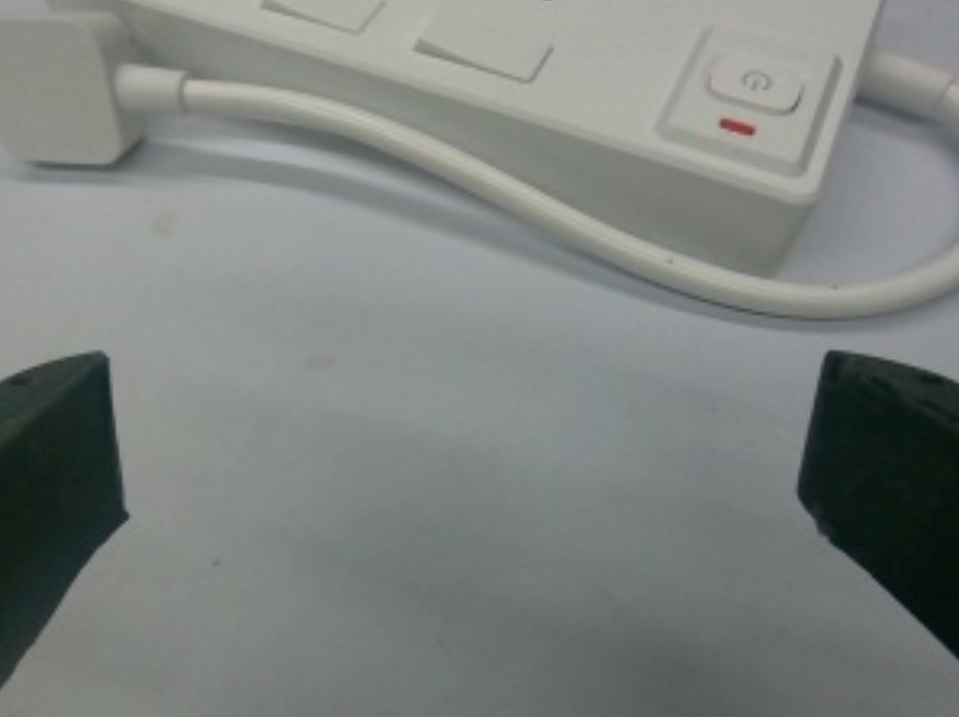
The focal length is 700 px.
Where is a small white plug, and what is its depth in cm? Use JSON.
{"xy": [49, 59], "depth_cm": 16.5}
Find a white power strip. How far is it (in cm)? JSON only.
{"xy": [622, 81], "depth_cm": 15.0}
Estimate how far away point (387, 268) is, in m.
0.161
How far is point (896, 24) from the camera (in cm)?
18.9
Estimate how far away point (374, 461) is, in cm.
13.7
